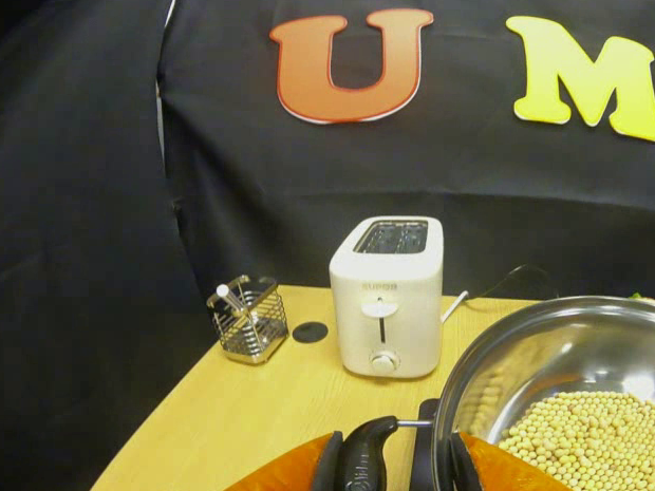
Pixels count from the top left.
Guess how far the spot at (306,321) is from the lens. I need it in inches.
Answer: ~20.6 inches
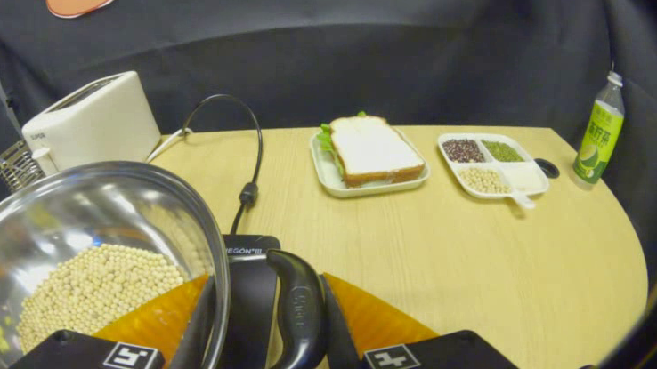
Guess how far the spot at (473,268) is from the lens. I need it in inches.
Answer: ~10.2 inches
